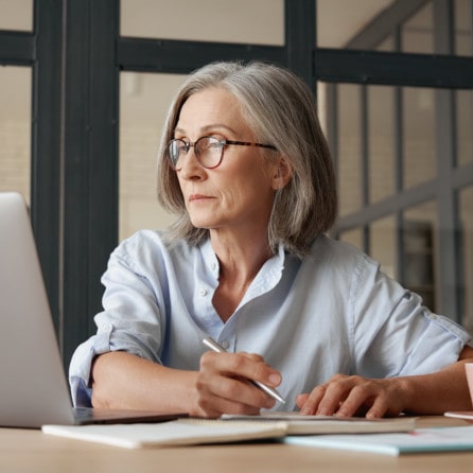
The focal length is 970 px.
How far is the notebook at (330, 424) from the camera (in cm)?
105.8
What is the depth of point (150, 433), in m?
0.963
